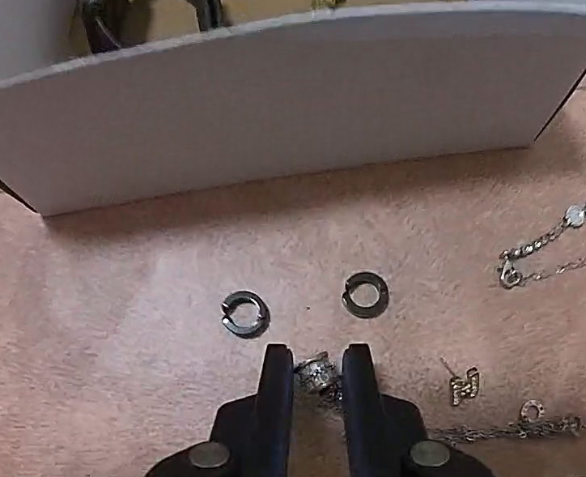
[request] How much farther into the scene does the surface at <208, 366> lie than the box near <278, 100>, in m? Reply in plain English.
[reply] It's 0.021 m farther away.
